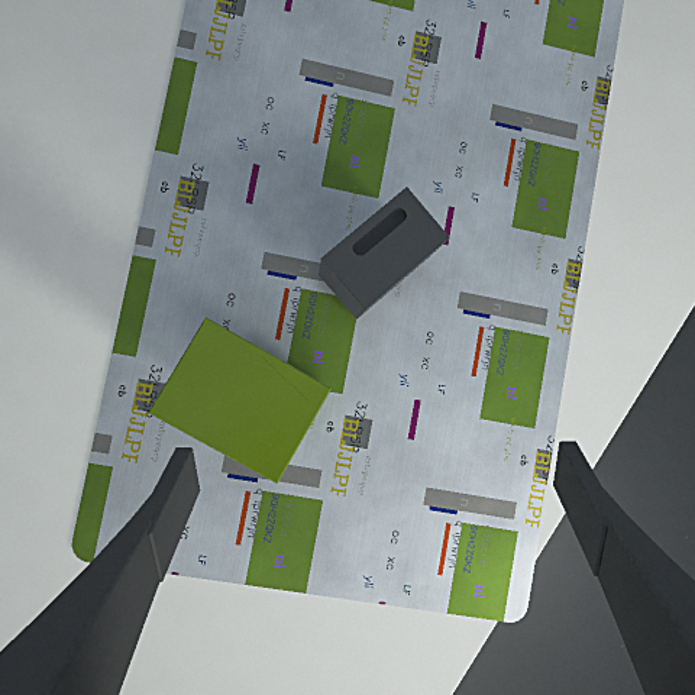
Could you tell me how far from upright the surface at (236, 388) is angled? approximately 90°
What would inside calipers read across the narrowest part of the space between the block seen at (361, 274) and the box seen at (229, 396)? approximately 6.0 centimetres
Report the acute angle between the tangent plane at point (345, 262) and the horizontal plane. approximately 0°
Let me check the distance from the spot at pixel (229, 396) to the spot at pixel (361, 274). approximately 16.0 centimetres
